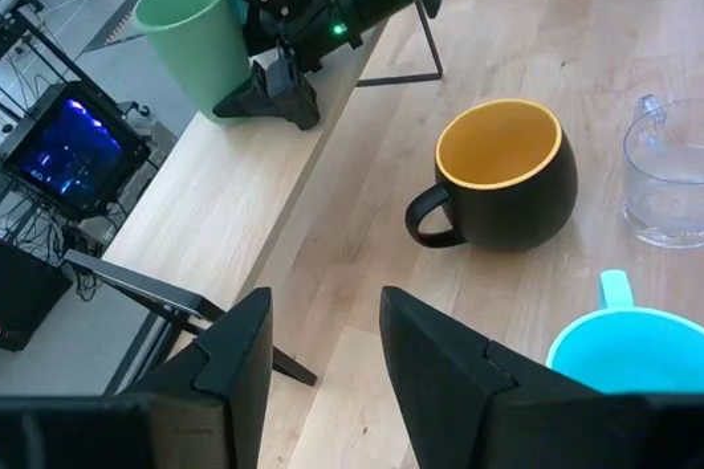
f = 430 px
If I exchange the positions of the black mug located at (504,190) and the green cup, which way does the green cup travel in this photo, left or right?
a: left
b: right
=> b
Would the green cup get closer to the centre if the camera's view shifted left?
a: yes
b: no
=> a
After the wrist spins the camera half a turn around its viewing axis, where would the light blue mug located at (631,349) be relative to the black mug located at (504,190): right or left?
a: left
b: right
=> a
